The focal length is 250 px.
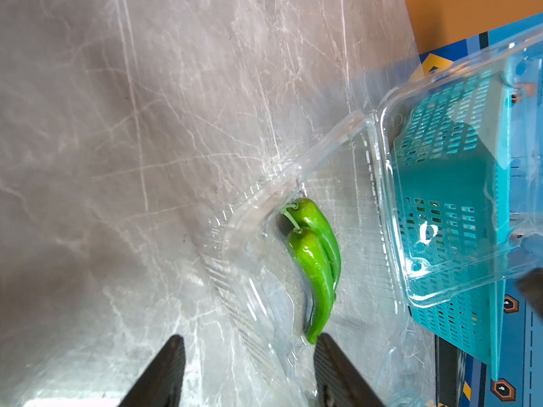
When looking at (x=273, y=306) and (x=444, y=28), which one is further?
(x=444, y=28)

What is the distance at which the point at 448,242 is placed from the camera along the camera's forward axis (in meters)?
0.286

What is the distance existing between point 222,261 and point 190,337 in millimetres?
42

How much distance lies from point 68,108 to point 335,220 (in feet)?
0.704

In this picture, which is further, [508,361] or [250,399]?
[508,361]

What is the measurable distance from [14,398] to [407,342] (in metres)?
0.490

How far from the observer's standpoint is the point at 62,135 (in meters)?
0.092

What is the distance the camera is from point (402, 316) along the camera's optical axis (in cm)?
40.7

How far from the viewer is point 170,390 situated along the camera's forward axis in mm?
66

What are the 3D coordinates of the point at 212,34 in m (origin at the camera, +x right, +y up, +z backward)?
(-0.034, 0.089, -0.141)

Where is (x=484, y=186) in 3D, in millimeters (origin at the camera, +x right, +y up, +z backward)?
(183, 14, -234)

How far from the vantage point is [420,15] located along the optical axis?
416 mm

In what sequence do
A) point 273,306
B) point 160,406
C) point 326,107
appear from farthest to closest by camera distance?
1. point 326,107
2. point 273,306
3. point 160,406

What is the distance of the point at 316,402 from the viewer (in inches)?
8.99

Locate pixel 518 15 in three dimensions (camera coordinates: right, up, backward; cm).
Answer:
(34.4, 24.7, -38.3)

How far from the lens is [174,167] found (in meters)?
0.126

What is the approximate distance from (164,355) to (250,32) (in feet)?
0.564

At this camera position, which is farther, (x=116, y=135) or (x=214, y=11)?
(x=214, y=11)

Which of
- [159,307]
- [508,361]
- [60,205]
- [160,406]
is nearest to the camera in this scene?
[160,406]

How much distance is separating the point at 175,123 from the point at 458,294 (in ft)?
1.202

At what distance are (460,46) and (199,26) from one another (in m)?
0.492

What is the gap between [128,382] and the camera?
112mm

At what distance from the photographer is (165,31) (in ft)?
0.397
